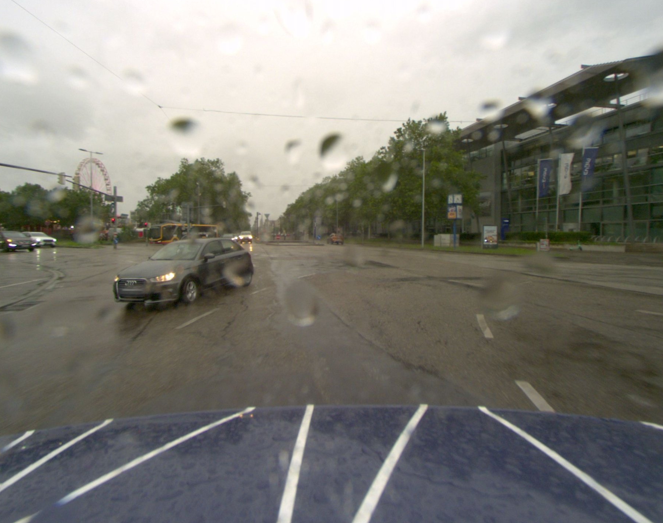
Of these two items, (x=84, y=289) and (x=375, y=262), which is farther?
(x=375, y=262)

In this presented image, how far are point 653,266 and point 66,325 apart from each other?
2415 cm

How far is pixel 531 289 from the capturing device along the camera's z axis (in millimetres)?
9607

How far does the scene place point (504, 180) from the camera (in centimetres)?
6103

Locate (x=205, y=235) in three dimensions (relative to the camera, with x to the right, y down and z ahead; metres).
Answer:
(-21.22, -4.36, 54.55)

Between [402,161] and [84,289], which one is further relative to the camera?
[402,161]

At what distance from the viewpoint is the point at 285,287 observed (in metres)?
9.88

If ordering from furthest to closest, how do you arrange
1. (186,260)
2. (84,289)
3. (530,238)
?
1. (530,238)
2. (84,289)
3. (186,260)

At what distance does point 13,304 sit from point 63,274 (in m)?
5.72

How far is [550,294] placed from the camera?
8.98 m

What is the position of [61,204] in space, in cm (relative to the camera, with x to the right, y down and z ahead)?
(-4007, -845, 4669)

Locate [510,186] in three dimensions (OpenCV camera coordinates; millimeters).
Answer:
(26124, -11066, 50367)

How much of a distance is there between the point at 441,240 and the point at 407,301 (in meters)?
35.1

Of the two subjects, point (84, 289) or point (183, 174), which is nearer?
point (84, 289)

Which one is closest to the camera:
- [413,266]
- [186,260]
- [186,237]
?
[186,260]

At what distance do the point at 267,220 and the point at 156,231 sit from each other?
668 inches

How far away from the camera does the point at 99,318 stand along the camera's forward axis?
6548mm

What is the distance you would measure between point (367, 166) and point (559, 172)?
27124 millimetres

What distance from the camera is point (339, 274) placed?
12.0 m

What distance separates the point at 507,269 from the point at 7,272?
2073cm

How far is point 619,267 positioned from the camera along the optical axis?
1649 cm

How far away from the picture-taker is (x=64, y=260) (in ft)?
60.3

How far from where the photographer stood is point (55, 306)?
785 centimetres
